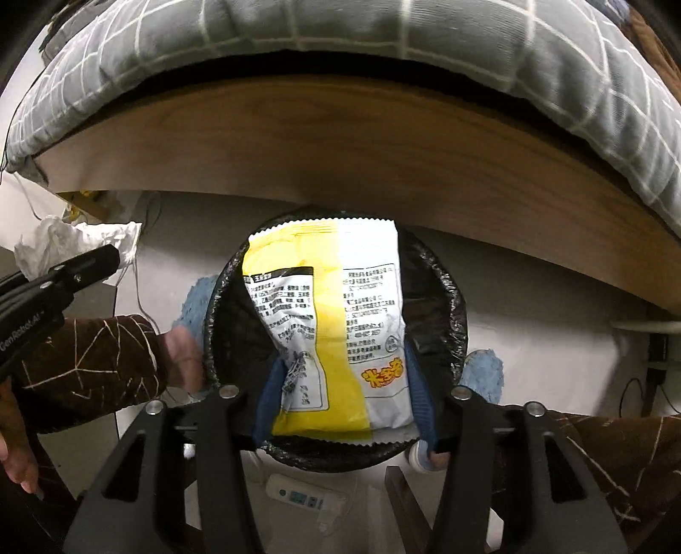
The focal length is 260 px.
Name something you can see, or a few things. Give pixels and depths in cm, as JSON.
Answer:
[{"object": "snack packet", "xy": [336, 328], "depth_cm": 10.3}, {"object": "bin", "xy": [451, 307], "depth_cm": 25.0}]

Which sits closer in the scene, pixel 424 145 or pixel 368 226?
pixel 368 226

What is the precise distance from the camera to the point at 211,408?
0.06m

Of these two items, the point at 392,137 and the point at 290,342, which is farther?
the point at 392,137

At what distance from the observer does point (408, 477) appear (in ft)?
1.39

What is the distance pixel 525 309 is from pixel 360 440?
22.23 inches

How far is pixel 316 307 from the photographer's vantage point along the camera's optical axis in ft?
0.35

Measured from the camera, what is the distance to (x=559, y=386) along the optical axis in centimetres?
44.7

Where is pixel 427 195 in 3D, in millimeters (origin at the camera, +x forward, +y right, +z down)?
(217, 72, -73)

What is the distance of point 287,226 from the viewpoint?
0.12 meters

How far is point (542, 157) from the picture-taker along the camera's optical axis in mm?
124

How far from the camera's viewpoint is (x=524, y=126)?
0.365 ft

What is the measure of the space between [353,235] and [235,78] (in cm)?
13.6

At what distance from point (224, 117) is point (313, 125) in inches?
2.80

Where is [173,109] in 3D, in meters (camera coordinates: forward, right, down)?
(0.143, -0.139, -0.135)

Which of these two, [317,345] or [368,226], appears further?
[368,226]

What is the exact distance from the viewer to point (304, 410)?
0.08 metres

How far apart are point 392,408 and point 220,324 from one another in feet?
0.80
